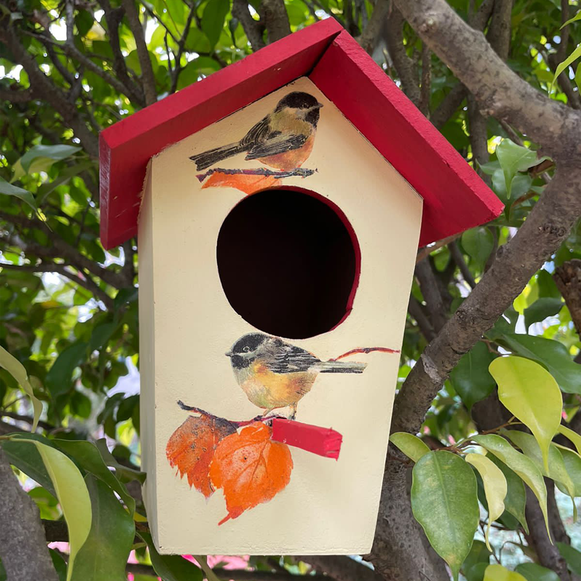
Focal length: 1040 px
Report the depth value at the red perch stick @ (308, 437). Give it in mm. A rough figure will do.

about 417 millimetres

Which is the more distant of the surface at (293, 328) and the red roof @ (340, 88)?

the surface at (293, 328)

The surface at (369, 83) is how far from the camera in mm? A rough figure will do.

about 426 millimetres

